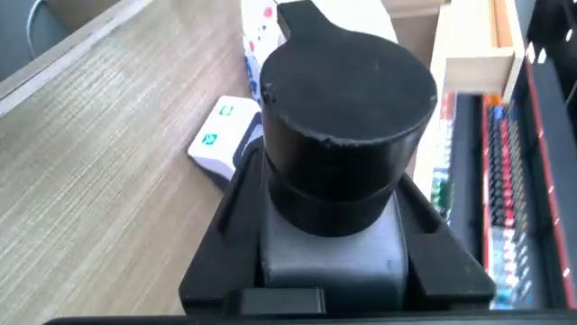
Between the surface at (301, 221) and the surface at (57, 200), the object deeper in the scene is the surface at (57, 200).
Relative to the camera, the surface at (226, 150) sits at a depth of 33.2 cm.
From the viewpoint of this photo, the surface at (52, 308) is 23.9 cm away.
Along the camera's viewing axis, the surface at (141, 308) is 31.9 cm out.
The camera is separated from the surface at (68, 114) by 23.0 cm.
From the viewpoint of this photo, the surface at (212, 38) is 35.9 cm away.
